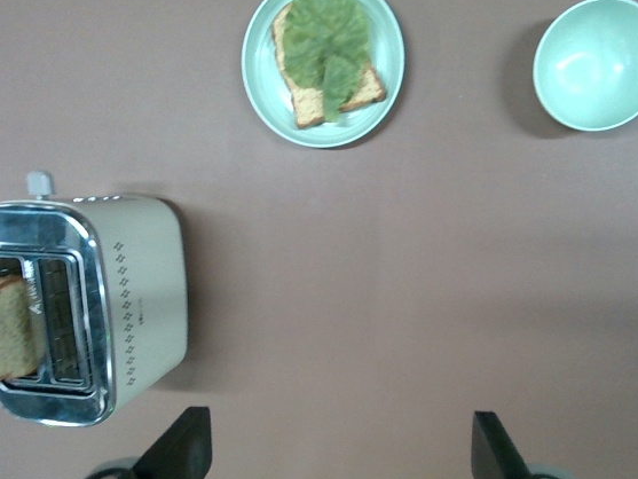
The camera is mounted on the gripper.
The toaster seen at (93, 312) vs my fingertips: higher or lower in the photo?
higher
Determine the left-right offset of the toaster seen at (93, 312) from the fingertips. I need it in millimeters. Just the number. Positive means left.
281
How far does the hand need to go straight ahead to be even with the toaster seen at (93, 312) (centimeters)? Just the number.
29.9
